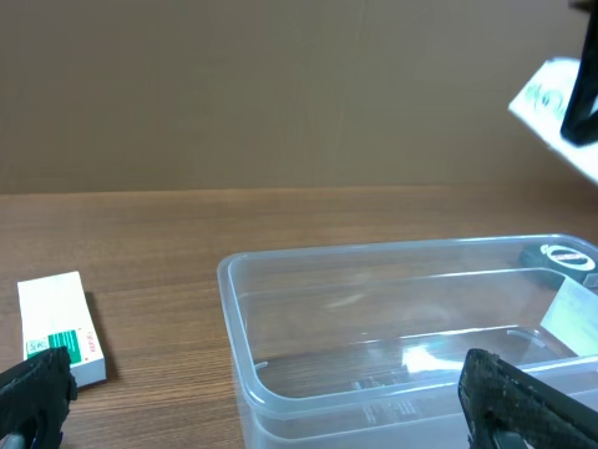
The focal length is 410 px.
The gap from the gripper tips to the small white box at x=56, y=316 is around 11.1 in.
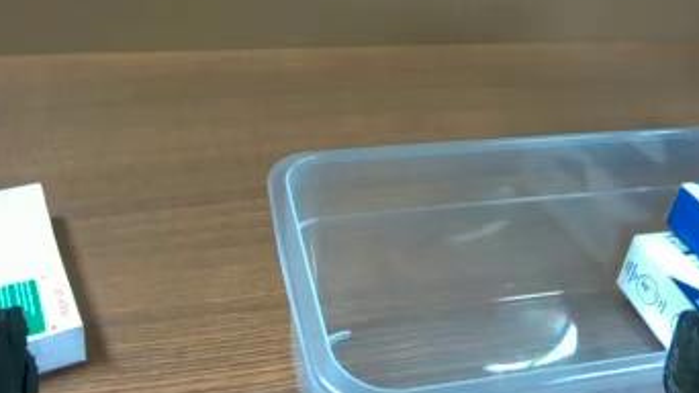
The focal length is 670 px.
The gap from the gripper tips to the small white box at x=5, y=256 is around 11.1 in.
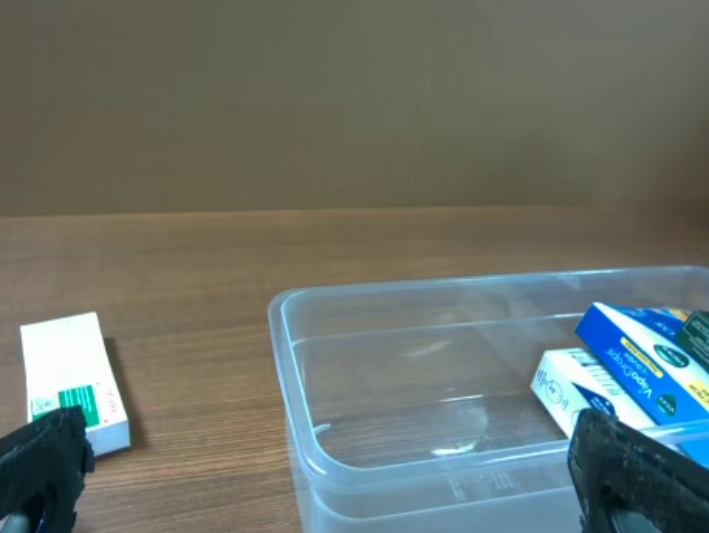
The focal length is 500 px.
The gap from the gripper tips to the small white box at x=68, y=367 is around 11.1 in.
